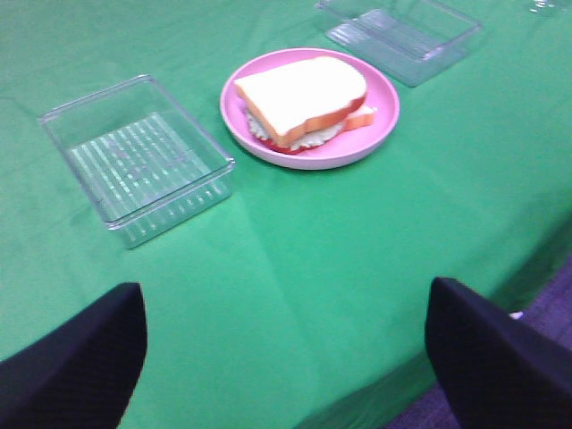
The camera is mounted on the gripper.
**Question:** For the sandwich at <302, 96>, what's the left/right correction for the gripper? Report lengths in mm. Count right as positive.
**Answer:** +26

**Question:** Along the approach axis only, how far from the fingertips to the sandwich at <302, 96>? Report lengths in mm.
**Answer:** 404

